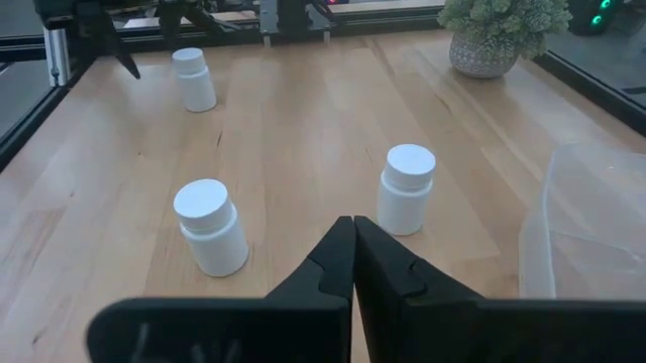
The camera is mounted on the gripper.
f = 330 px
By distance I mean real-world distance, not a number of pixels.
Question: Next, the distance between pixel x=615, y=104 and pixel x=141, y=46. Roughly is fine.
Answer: 71 centimetres

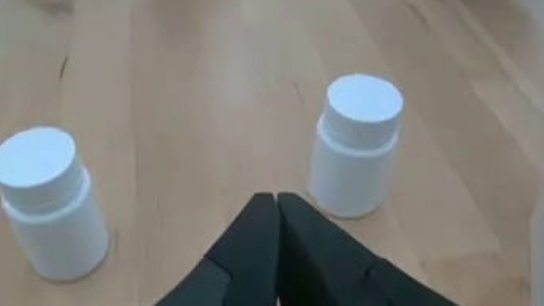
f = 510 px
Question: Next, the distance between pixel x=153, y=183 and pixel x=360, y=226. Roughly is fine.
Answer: 12 centimetres

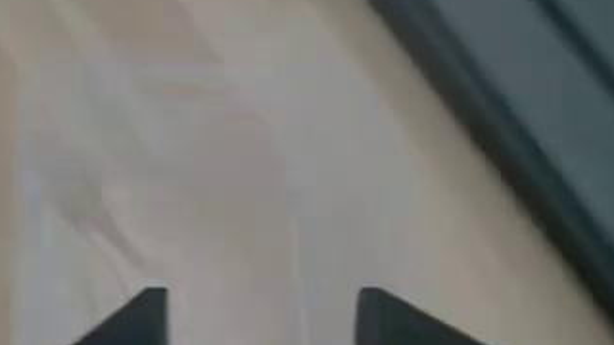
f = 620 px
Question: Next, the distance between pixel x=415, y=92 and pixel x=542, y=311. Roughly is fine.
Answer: 13 centimetres

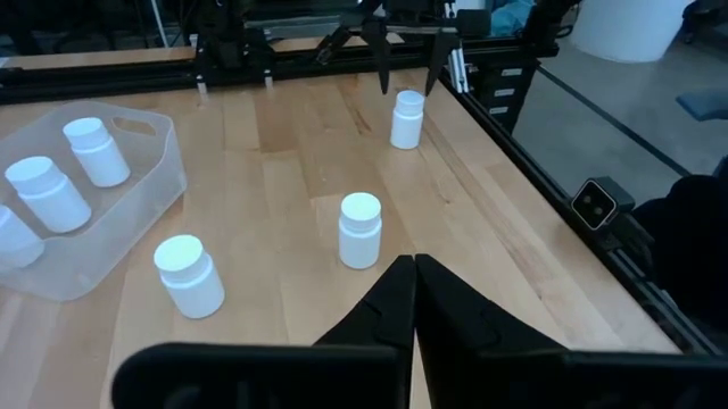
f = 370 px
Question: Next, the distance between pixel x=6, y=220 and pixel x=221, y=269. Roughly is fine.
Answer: 18 centimetres

